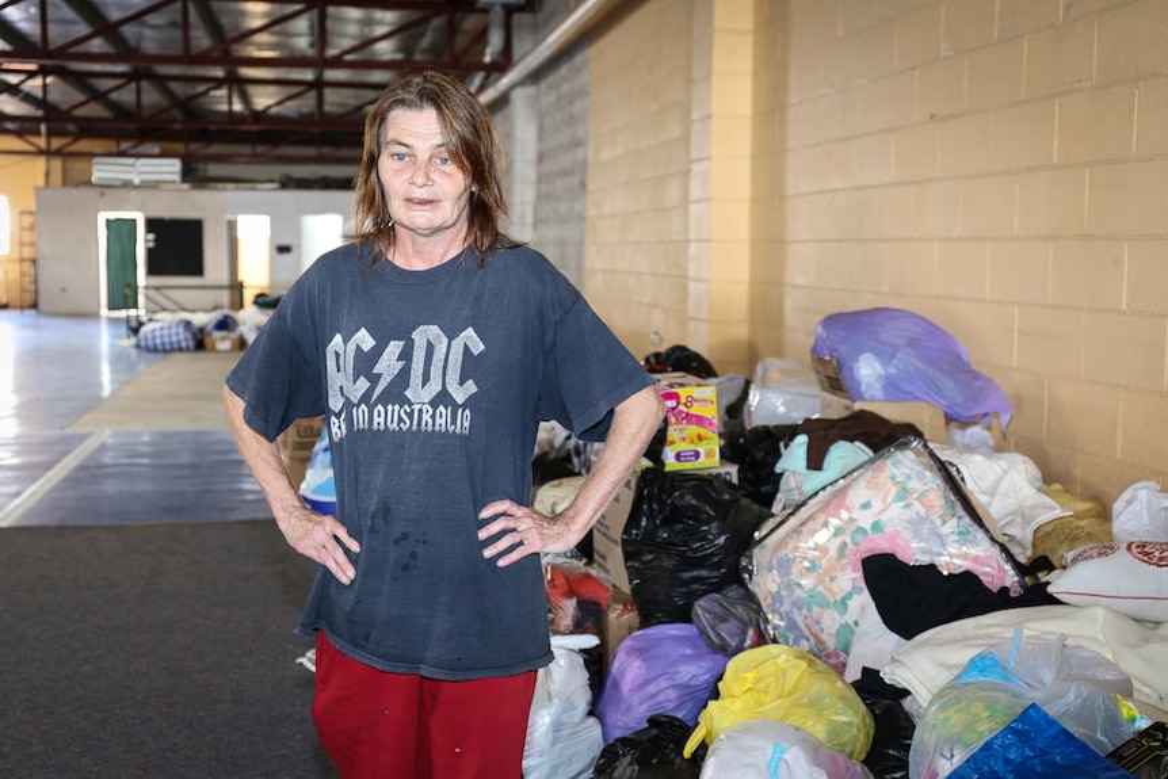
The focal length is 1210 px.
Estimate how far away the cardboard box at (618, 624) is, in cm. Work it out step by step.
Opposite edges: (629, 594), (604, 670)
Real size ≈ 22.7 cm
Size in pixels = √((629 - 604)² + (670 - 594)²) = 80 px
Distance from the camera = focal length × real size / size in pixels = 1210 × 22.7 / 80 = 343.3 cm
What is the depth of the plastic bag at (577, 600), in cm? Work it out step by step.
Opposite edges: (573, 557), (573, 634)
Real size ≈ 22.4 cm
Size in pixels = 634 - 557 = 77 px
Distance from the camera = focal length × real size / size in pixels = 1210 × 22.4 / 77 = 352.0 cm
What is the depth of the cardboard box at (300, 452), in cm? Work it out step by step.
Opposite edges: (320, 417), (293, 487)
Real size ≈ 35.9 cm
Size in pixels = √((320 - 293)² + (487 - 417)²) = 75 px
Distance from the camera = focal length × real size / size in pixels = 1210 × 35.9 / 75 = 579.2 cm
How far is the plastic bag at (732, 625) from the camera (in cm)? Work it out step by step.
Opposite edges: (715, 591), (741, 652)
Real size ≈ 17.5 cm
Size in pixels = √((741 - 715)² + (652 - 591)²) = 66 px
Distance from the camera = focal length × real size / size in pixels = 1210 × 17.5 / 66 = 320.8 cm
